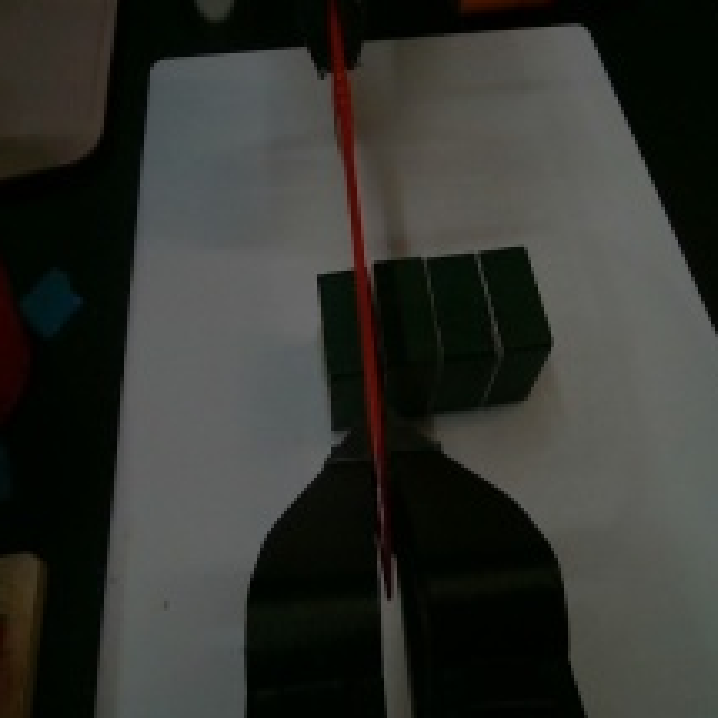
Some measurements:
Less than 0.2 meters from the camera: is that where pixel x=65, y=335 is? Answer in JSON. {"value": false}
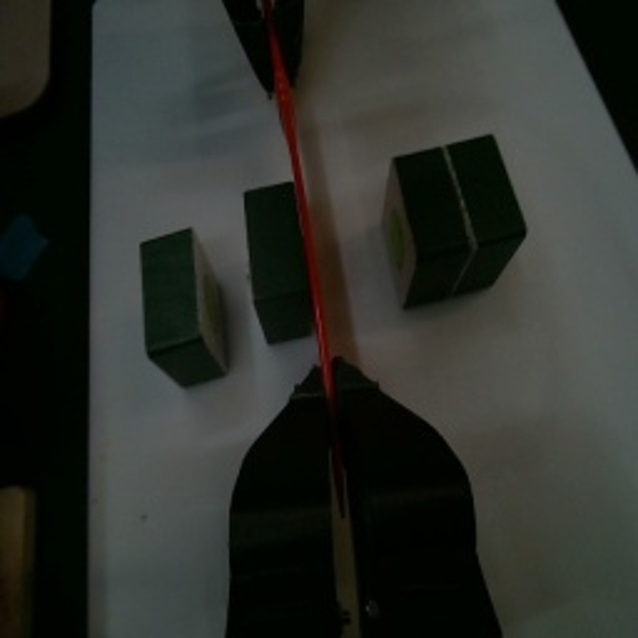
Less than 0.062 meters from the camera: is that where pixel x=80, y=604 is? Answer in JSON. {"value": false}
